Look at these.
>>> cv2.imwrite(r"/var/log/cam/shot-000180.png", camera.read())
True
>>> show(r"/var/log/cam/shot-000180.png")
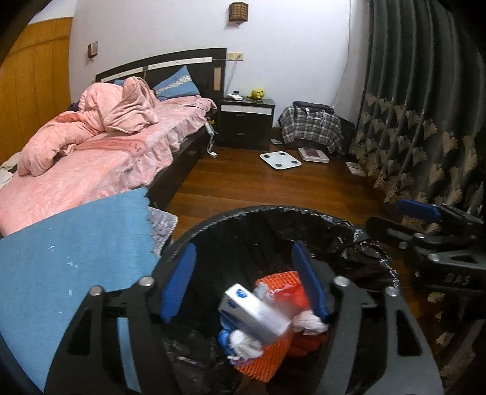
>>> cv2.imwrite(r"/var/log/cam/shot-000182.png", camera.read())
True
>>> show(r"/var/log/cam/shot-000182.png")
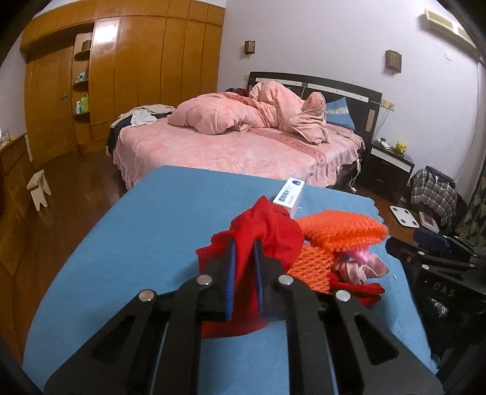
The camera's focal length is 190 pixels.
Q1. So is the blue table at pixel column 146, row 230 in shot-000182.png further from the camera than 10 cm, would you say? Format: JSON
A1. {"value": true}

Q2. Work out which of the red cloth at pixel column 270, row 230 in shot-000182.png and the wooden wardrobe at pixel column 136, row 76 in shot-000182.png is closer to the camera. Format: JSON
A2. {"value": "red cloth"}

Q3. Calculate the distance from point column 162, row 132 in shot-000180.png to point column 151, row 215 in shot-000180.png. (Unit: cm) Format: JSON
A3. {"value_cm": 71.2}

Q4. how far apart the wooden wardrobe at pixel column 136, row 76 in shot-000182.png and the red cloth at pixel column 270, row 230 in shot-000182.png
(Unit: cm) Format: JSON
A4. {"value_cm": 305.7}

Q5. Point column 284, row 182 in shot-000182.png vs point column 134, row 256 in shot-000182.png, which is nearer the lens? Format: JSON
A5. {"value": "point column 134, row 256 in shot-000182.png"}

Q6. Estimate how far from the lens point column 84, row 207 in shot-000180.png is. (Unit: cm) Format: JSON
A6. {"value_cm": 29.8}

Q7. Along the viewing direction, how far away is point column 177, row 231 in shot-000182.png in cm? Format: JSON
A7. {"value_cm": 28.3}

